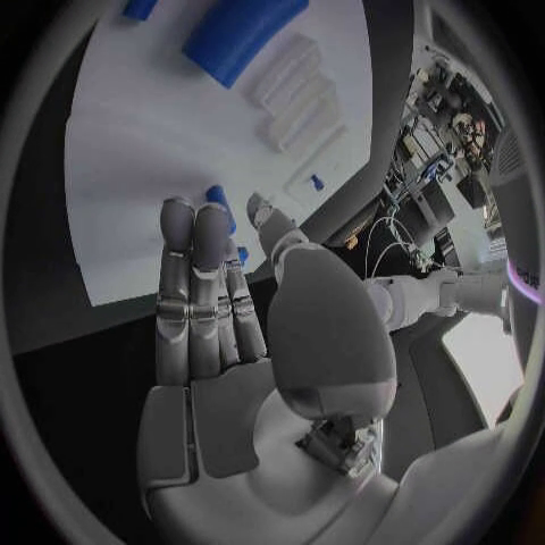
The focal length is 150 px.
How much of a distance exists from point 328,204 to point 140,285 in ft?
1.37

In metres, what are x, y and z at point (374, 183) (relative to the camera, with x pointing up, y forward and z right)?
(0.232, 0.400, 0.348)

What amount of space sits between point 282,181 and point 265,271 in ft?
1.22

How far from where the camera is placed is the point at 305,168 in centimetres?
18.9

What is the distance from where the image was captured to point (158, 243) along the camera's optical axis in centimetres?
14.8

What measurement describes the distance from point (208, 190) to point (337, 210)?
416 millimetres

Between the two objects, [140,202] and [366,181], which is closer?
[140,202]

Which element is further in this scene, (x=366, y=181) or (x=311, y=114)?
(x=366, y=181)

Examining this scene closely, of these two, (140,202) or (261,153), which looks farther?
(261,153)

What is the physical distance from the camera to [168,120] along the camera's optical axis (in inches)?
2.74

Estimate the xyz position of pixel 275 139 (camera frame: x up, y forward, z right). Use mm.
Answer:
(105, 129, 7)

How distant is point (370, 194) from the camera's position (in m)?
0.48

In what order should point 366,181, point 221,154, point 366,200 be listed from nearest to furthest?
point 221,154
point 366,181
point 366,200

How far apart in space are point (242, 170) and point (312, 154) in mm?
97

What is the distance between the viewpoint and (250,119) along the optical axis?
10.2cm

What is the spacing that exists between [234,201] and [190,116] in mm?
100

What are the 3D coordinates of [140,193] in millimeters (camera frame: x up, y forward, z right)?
(51, 92, -105)

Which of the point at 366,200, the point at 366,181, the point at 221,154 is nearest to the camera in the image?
the point at 221,154

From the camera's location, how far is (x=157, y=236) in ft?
0.46

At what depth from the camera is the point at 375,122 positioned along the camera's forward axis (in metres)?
0.16

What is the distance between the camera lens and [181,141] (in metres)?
0.09

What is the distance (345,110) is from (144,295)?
0.36 meters

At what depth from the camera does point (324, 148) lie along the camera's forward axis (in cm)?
16.9
